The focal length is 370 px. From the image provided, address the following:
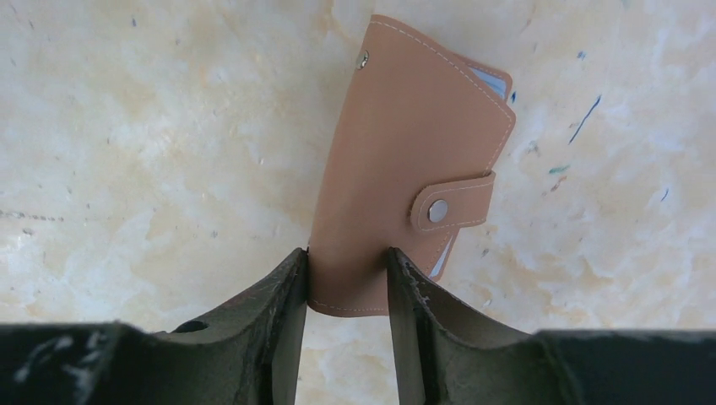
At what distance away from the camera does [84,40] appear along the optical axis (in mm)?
139

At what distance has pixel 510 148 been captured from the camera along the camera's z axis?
0.564 ft

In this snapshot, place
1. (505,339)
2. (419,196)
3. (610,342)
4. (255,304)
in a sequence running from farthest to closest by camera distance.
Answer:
(419,196)
(255,304)
(505,339)
(610,342)

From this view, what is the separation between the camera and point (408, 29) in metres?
0.124

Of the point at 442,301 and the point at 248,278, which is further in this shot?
the point at 248,278

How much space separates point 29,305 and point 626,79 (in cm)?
29.6

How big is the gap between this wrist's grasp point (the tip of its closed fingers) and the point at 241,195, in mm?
56

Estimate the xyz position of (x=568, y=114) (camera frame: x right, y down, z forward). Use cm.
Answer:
(9.9, -4.3, 17.1)

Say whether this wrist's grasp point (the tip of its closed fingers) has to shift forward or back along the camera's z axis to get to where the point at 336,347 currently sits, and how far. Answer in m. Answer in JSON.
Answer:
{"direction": "forward", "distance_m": 0.043}

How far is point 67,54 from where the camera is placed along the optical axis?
5.49 inches

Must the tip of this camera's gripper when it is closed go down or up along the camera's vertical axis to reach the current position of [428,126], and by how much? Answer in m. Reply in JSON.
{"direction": "up", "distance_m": 0.050}

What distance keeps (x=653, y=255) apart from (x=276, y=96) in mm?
217

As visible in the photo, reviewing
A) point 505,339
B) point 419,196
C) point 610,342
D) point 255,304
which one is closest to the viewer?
point 610,342

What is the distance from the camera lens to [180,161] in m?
0.156

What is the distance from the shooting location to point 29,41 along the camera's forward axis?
13.7 cm

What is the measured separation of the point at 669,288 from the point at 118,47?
302mm

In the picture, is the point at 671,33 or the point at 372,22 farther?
the point at 671,33

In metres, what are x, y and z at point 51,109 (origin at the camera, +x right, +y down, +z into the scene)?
(-0.123, -0.038, 0.144)

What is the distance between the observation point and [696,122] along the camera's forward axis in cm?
18.0

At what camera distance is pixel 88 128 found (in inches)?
5.82

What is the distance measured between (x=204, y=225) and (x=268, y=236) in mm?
29

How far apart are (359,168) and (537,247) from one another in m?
0.114

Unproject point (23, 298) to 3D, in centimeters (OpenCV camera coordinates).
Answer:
(-15.3, 4.2, 16.4)

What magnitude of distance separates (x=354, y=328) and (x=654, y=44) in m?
0.198

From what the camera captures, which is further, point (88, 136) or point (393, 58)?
point (88, 136)

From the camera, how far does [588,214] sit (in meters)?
0.187

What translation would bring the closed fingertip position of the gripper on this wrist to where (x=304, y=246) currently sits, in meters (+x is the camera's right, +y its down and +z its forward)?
(-0.022, -0.001, 0.025)
